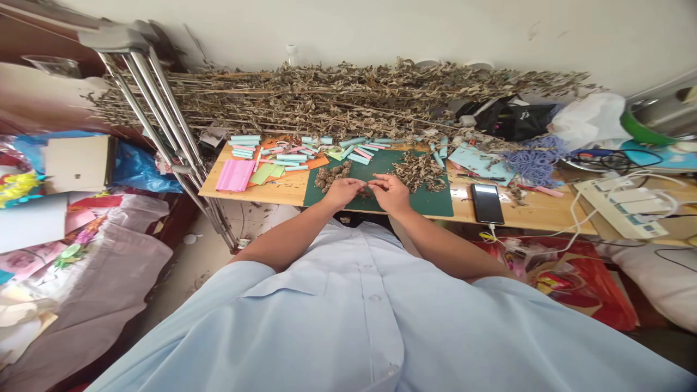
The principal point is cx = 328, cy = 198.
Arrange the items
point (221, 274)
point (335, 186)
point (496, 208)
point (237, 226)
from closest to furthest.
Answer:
point (221, 274)
point (335, 186)
point (496, 208)
point (237, 226)

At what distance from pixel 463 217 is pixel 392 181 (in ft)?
0.933

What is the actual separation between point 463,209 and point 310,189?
1.549 ft

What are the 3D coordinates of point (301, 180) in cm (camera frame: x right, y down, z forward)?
(-8.7, -7.6, 55.8)

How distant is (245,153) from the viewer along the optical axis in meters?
0.592

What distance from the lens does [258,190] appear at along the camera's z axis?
548 millimetres

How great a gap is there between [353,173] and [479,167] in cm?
40.6

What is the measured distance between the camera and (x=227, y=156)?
23.36 inches

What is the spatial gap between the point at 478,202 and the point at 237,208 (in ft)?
4.397

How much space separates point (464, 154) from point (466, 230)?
1032 millimetres

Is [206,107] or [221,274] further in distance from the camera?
[206,107]

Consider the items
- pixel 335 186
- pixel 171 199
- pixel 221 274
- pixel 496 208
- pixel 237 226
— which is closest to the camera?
pixel 221 274

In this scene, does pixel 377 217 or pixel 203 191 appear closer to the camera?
pixel 203 191

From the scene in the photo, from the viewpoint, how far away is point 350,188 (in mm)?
437

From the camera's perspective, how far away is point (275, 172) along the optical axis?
568mm

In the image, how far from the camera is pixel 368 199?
0.524 m

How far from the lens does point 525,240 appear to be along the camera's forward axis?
827 millimetres

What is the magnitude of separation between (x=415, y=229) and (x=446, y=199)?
0.745 ft

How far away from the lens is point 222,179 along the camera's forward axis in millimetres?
545

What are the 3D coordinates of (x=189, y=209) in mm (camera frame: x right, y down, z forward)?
(-926, 106, 1154)

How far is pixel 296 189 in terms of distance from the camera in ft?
1.785

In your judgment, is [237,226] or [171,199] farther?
[237,226]

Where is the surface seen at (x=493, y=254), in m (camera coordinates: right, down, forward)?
(0.678, 0.305, 0.712)
